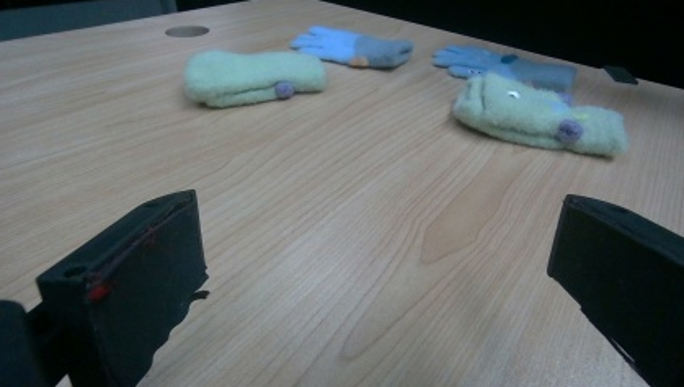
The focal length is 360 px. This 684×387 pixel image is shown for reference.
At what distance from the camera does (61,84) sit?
292 millimetres

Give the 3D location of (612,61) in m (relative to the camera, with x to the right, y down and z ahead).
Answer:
(0.308, -0.150, 0.399)

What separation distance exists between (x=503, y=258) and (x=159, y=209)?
5.88 inches

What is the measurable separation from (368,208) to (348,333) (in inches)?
2.88

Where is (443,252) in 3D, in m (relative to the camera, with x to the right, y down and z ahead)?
(0.048, 0.028, 0.169)

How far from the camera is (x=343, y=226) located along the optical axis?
0.587 ft

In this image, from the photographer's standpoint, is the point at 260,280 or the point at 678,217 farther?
the point at 678,217

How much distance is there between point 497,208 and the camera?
0.20 meters

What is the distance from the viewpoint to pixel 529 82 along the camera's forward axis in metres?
0.32

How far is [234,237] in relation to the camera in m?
0.17

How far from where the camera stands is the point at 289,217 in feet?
0.60

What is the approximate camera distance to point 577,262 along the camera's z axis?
3.17 inches

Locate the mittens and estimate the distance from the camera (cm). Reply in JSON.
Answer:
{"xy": [250, 77], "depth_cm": 27.3}

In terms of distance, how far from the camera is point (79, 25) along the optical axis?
4.609 feet

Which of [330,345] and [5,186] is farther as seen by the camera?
[5,186]

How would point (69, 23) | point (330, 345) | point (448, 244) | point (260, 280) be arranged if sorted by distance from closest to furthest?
point (330, 345) → point (260, 280) → point (448, 244) → point (69, 23)

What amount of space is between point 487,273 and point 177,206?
0.441 ft

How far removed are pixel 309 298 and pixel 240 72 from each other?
20.0cm
